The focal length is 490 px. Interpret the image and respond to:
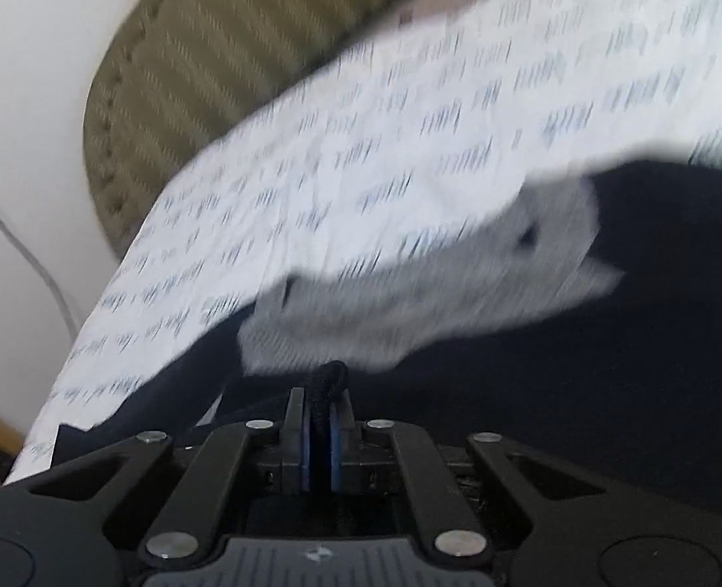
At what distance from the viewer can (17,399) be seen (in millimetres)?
854

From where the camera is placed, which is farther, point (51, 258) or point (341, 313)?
point (51, 258)

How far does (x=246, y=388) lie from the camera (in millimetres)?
262

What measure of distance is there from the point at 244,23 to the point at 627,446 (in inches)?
35.87

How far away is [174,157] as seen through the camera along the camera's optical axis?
0.834 metres

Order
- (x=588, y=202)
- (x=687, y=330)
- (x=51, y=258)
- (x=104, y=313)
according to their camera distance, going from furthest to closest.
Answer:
1. (x=51, y=258)
2. (x=104, y=313)
3. (x=588, y=202)
4. (x=687, y=330)

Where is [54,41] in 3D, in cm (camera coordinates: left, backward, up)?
(56.2, -69.5, 47.3)

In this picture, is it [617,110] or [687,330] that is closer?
[687,330]

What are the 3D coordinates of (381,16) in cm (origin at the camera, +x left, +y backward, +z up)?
(-5.2, -89.6, 56.6)

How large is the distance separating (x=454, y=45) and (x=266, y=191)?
226mm

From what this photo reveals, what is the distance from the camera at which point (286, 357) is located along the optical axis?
10.25 inches

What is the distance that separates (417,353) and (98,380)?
348 mm

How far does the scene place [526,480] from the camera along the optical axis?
0.074m

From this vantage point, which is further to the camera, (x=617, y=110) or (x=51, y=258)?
(x=51, y=258)

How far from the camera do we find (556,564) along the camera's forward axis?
0.052 meters

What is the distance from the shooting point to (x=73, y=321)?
88.0 centimetres

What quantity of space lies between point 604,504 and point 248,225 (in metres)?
0.404

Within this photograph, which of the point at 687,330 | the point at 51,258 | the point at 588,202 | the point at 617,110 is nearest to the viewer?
the point at 687,330

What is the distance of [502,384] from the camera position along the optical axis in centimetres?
17.1

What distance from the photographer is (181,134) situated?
0.825 m

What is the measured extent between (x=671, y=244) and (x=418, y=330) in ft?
0.370

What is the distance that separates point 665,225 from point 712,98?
0.306 ft

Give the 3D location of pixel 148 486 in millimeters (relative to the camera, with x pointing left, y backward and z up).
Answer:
(35, -72, -33)
